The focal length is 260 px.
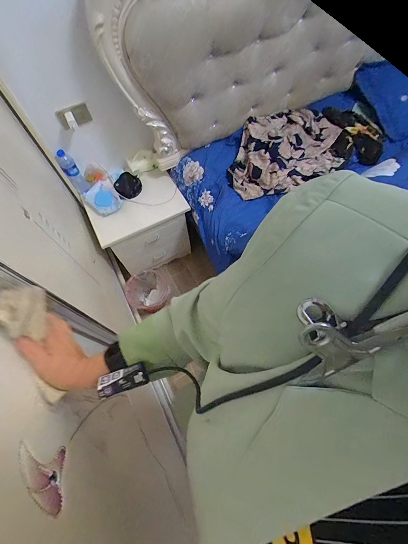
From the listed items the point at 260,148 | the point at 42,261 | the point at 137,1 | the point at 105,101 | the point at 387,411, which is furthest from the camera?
the point at 260,148

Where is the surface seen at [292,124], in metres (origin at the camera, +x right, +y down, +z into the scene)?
(0.433, -0.723, 1.291)

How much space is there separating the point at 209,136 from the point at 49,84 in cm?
69.8

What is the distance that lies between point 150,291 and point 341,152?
124.8cm

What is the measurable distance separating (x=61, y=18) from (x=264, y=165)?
0.893 meters

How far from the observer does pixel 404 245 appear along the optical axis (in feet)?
0.481

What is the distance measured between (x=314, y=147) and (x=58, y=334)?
1321mm

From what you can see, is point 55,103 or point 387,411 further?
point 55,103

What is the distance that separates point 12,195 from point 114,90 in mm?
691

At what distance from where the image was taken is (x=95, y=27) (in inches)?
32.80

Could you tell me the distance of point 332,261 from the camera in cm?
16.3

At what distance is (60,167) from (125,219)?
14.62 inches

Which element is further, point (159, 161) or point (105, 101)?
point (159, 161)

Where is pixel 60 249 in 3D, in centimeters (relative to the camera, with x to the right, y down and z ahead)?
(-40.5, -6.3, 74.5)

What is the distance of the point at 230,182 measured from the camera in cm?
127.3

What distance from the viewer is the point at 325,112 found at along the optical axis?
132.7 centimetres

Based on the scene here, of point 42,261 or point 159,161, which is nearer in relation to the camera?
point 42,261

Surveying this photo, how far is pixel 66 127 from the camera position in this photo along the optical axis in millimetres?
1084

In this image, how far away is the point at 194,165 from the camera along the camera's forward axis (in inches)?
50.89

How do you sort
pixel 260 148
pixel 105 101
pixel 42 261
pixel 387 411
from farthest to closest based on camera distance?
1. pixel 260 148
2. pixel 105 101
3. pixel 42 261
4. pixel 387 411

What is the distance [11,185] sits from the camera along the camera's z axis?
0.588 m

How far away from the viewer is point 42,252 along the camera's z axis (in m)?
0.629

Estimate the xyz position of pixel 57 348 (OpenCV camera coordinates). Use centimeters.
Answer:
(-23.9, 12.5, 42.8)
